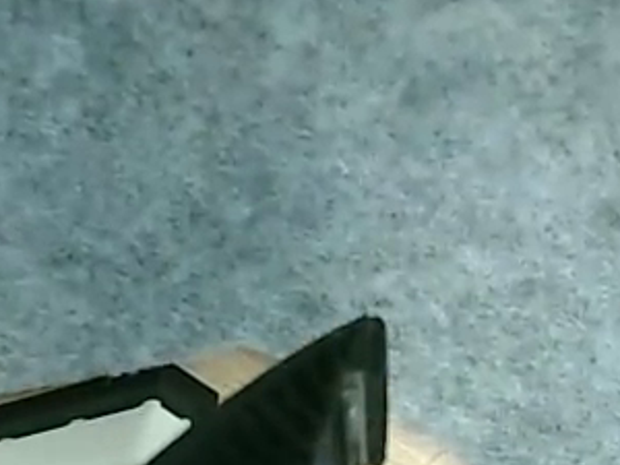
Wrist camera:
**Tell me how far into the scene pixel (x=271, y=46) sits, measured from the camera. Answer in centimetres. Tell me briefly.**
15.5 cm.

**In this image, is pixel (x=509, y=286) over 30 cm away from the camera?**
no

**Estimate the distance that separates pixel (x=131, y=360) and pixel (x=525, y=317). Answer in centimetres. Tell me briefly.**
Looks like 7.6 cm.

**Tell me the distance from the viewpoint to pixel (x=567, y=230). Answer in centimetres. Tell me briefly.**
16.7 cm.

**I need to know: is pixel (x=222, y=302) over 30 cm from the camera?**
no

